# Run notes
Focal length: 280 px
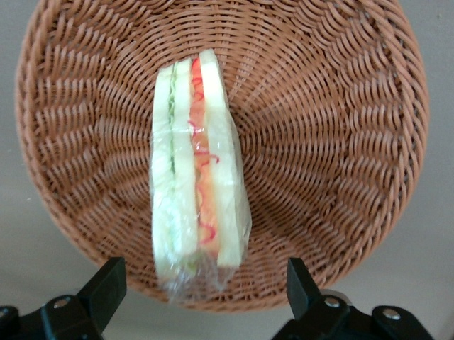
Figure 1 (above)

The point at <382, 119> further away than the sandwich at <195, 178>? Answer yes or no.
yes
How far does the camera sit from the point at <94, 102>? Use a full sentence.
The point at <94, 102> has a depth from the camera of 238 mm.
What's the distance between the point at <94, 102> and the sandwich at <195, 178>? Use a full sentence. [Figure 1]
The Euclidean distance from the point at <94, 102> to the sandwich at <195, 178> measures 143 mm.
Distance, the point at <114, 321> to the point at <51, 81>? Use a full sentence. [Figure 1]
The segment joining the point at <114, 321> and the point at <51, 81> has a length of 283 mm.
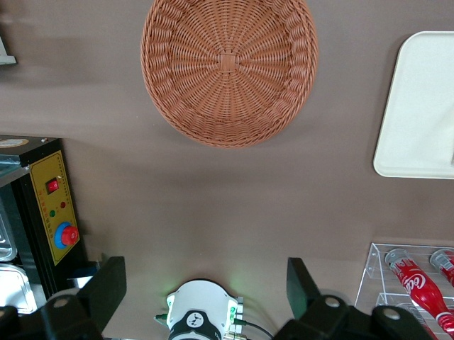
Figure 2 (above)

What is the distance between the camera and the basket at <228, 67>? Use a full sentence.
The estimated depth of the basket at <228, 67> from the camera is 496 mm.
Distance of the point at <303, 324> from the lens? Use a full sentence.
The point at <303, 324> lies at roughly 86 mm from the camera.
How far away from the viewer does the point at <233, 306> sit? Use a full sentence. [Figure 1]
Measured from the camera, the point at <233, 306> is 241 mm away.
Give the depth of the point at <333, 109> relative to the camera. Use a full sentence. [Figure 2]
The distance from the camera to the point at <333, 109> is 522 mm.
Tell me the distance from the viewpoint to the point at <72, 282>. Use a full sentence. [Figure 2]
From where the picture was taken, the point at <72, 282> is about 639 mm away.
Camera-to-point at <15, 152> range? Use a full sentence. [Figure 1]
Along the camera's viewing axis, the point at <15, 152> is 270 mm out.
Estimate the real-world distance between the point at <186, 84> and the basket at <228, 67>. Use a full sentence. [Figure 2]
Going straight from the point at <186, 84> to the basket at <228, 67> covers 85 mm.
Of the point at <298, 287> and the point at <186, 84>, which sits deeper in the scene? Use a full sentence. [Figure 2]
Of the point at <298, 287> and the point at <186, 84>, the one with the larger depth is the point at <186, 84>.
